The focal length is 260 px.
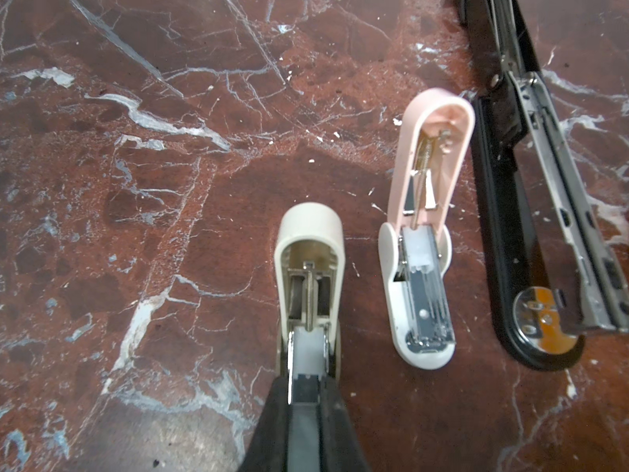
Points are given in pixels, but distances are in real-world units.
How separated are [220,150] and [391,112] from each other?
120 mm

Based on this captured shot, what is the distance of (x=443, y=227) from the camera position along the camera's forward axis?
130 millimetres

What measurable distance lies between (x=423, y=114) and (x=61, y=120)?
0.802 feet

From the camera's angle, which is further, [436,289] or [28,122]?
[28,122]

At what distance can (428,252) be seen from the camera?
5.13 inches

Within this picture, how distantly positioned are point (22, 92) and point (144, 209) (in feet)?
0.50

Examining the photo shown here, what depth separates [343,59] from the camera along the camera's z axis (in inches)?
8.08

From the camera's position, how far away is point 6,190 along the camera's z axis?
0.17 metres

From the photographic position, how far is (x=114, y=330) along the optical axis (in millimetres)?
136

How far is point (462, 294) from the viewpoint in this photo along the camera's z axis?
145mm

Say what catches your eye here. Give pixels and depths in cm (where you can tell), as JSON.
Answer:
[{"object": "long black stapler", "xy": [505, 228], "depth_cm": 14.7}, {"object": "pink stapler", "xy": [429, 171], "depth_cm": 11.7}, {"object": "cream stapler", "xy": [308, 253]}, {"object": "flat grey strip", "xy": [302, 437]}]

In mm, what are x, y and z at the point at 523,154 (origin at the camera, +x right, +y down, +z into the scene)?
(109, -40, 146)

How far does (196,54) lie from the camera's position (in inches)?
8.20

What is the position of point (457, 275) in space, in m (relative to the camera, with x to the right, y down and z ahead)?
(0.077, 0.020, 0.148)

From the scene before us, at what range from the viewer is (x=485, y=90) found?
0.19 meters

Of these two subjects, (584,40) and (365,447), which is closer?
(365,447)

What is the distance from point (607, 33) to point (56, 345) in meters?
0.41

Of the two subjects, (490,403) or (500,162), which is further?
(500,162)
